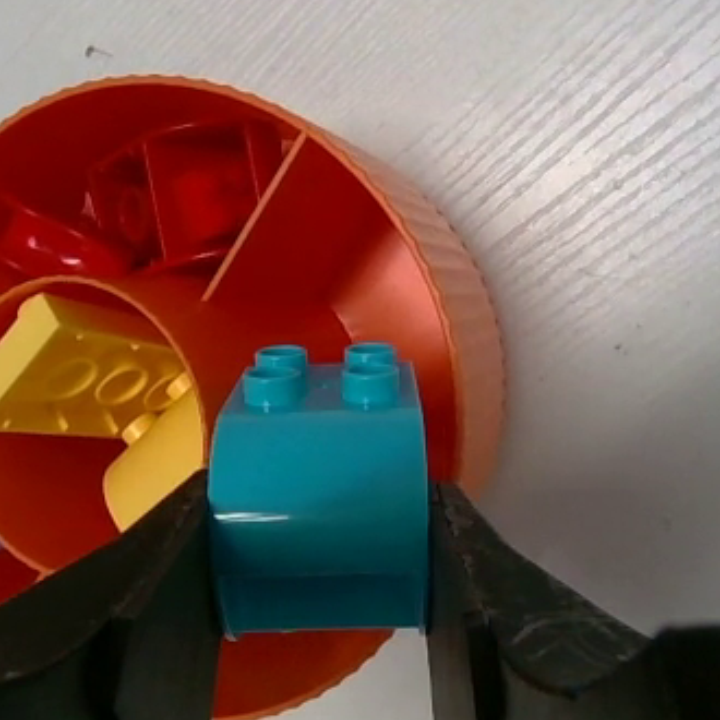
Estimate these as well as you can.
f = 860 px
<question>Passing an item from the spot of the empty wedge seen at <343, 269> to the spot of the yellow bricks seen at <70, 372>, which image direction does it move: left or right?
A. right
B. left</question>
<answer>B</answer>
<question>Reading the photo as a north-up map, which of the yellow bricks seen at <70, 372> or the cyan brick seen at <319, 485> would you reach first when walking in from its northern edge?
A. the cyan brick
B. the yellow bricks</question>
<answer>B</answer>
<question>Sorting by position in the frame with the highest in the image listed first, which of the cyan brick seen at <319, 485> or the empty wedge seen at <343, 269> comes first?
A. the empty wedge
B. the cyan brick</question>
<answer>A</answer>
<question>If the yellow bricks seen at <70, 372> were pushed sideways until it fit snugly against the empty wedge seen at <343, 269>, which way would it travel in the photo, left or right?
A. right
B. left</question>
<answer>A</answer>
<question>Suppose the cyan brick seen at <319, 485> and the empty wedge seen at <343, 269> traded spots. Would the cyan brick seen at <319, 485> then be nearer the camera than the empty wedge seen at <343, 269>?
A. no
B. yes</question>
<answer>A</answer>
